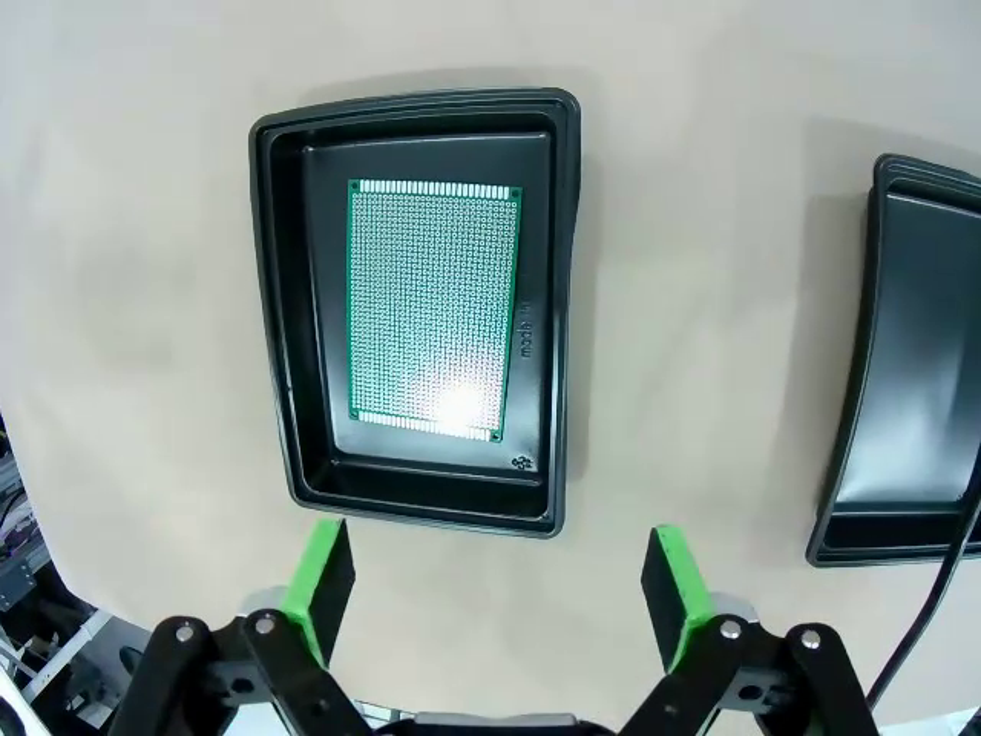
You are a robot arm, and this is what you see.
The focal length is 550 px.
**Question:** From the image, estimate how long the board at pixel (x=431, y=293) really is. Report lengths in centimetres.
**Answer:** 11.9 cm.

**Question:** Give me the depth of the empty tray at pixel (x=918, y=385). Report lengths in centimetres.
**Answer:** 21.4 cm.

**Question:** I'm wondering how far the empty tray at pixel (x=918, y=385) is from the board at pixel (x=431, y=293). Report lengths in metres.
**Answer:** 0.245 m.

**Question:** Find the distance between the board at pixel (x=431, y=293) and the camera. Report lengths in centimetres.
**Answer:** 24.7 cm.

